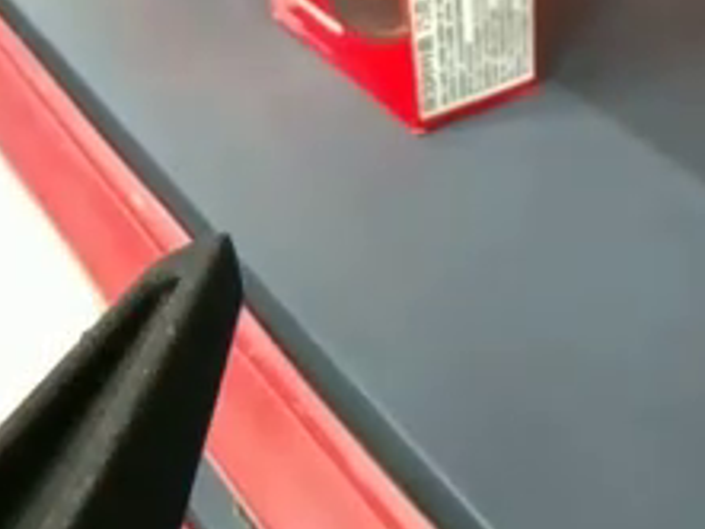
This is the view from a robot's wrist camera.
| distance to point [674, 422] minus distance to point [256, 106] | -12.7 cm |
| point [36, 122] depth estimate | 39.9 cm |
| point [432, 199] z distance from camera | 31.4 cm |
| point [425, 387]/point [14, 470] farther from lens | point [425, 387] |
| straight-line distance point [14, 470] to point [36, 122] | 32.3 cm |
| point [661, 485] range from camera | 22.4 cm |
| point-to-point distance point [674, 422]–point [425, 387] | 6.2 cm |
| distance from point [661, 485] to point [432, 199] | 12.2 cm |
